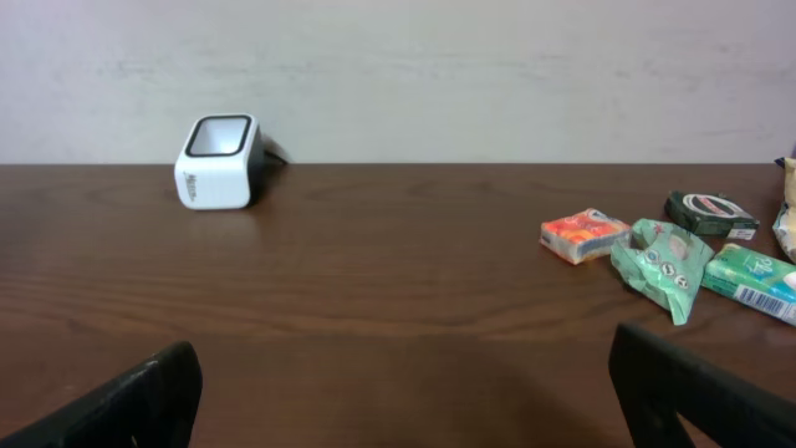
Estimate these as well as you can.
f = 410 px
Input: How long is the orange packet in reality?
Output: About 7.9 cm
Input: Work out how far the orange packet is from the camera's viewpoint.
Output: About 39.1 cm
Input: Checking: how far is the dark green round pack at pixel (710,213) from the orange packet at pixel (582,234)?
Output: About 16.6 cm
